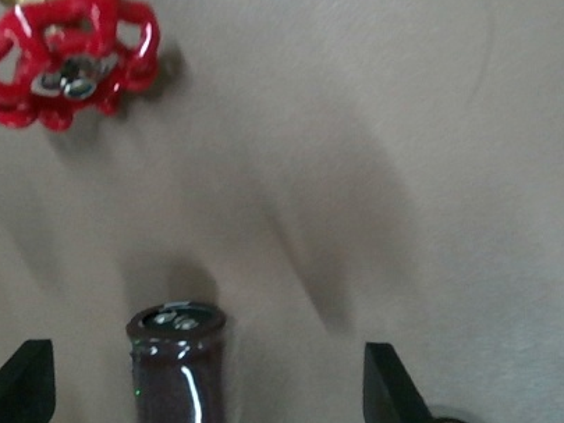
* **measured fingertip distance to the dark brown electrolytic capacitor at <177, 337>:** 0.7 in
